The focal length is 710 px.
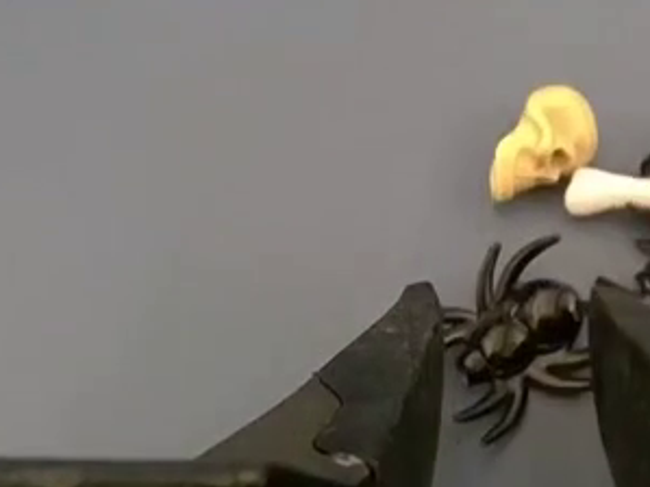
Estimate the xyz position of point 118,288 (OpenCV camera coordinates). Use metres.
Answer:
(-0.036, 0.008, 0.133)

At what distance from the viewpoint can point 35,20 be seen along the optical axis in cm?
17.5

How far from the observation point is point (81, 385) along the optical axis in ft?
0.409

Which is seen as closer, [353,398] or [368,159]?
[353,398]

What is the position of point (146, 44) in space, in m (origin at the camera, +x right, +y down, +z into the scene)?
(-0.040, -0.045, 0.164)

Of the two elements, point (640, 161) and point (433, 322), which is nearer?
point (433, 322)

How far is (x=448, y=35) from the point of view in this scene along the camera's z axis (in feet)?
0.485

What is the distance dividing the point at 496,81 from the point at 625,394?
7.6 cm

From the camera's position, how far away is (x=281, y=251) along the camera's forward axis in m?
0.129

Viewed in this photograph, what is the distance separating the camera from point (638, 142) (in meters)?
0.125

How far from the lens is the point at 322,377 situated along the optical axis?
0.249ft

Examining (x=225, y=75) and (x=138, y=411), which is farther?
(x=225, y=75)

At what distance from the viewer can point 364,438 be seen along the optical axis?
2.46 inches

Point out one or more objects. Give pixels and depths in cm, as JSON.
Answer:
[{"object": "white bone", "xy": [638, 192], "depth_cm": 11.5}]

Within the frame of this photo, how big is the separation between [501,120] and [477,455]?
0.209ft

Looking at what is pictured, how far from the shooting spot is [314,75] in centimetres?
14.9

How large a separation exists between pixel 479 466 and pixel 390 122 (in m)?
0.067

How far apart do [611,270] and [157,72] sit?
0.343ft
